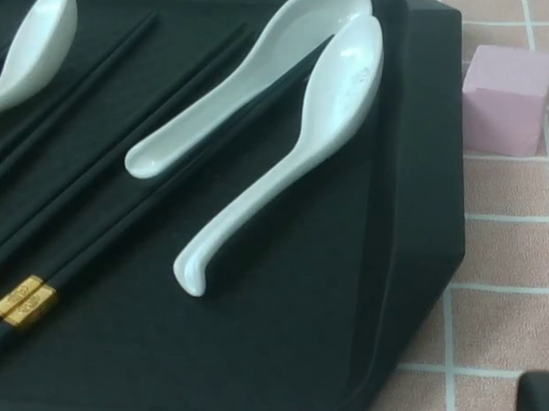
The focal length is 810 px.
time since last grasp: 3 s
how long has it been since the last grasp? 3 seconds
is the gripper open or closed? can't tell, too little of it is in view
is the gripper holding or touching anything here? it doesn't look like it's holding anything, though only a dark bit that may be a fingertip shows at the bottom right corner.
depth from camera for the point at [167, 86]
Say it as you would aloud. Forty-six centimetres
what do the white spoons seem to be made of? glossy ceramic or plastic
